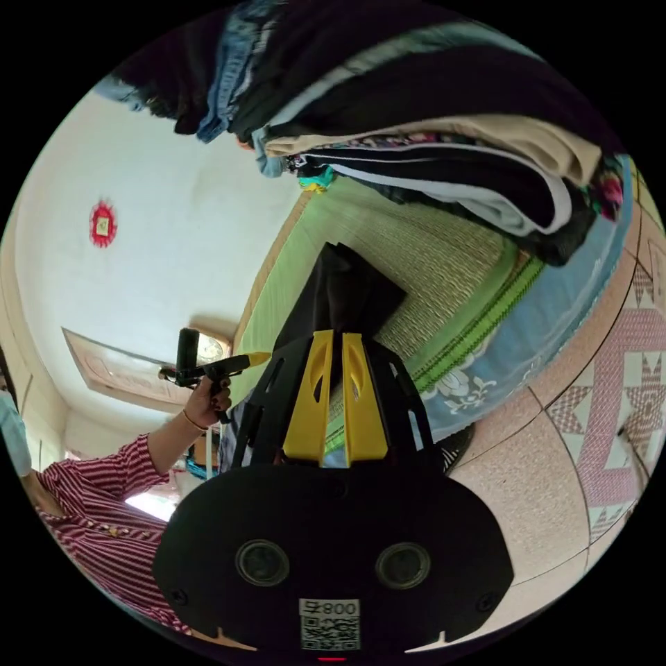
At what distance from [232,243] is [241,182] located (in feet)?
1.083

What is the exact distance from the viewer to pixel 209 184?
0.656 metres

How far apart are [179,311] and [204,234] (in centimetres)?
56.4

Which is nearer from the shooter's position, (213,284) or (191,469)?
(213,284)

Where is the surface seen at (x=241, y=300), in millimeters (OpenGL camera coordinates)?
(-614, 234, -1151)

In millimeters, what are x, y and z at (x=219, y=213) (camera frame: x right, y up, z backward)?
(-598, 631, -770)

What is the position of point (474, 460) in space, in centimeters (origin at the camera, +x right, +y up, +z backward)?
(48.6, -43.6, -50.4)

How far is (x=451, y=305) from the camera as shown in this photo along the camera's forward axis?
0.516 ft

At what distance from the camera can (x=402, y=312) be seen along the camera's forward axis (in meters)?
0.201

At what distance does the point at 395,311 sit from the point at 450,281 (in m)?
0.068

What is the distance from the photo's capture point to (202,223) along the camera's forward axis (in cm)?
77.1

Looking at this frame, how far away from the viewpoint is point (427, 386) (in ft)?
0.558

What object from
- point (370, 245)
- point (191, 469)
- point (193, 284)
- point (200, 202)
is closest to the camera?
point (370, 245)

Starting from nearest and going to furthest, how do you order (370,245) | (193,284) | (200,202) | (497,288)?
1. (497,288)
2. (370,245)
3. (200,202)
4. (193,284)

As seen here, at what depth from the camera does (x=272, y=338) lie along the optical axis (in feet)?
1.804

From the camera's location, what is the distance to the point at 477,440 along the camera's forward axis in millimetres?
521

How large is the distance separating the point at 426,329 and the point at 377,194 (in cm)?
28.3

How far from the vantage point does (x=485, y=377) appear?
161mm

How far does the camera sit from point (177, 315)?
105.7cm

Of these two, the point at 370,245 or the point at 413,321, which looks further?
the point at 370,245

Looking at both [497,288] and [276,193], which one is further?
[276,193]

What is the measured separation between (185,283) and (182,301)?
13.8 cm

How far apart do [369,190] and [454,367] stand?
14.34 inches
